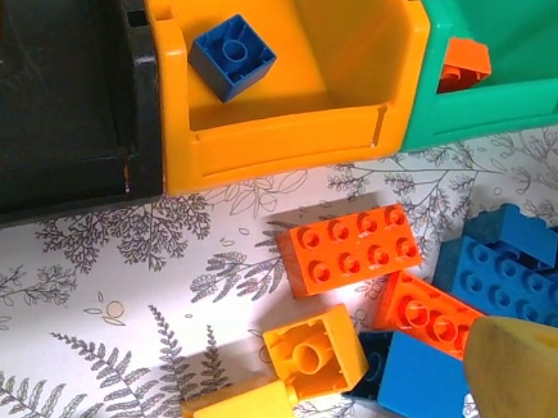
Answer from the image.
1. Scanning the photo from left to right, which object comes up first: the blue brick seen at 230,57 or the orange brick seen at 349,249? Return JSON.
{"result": "the blue brick"}
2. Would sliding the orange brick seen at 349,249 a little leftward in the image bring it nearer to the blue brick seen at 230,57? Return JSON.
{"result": "yes"}
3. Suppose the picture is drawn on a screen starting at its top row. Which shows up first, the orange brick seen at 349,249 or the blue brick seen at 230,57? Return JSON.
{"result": "the blue brick"}
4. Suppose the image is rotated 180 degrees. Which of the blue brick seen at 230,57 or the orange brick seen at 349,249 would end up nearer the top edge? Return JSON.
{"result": "the orange brick"}
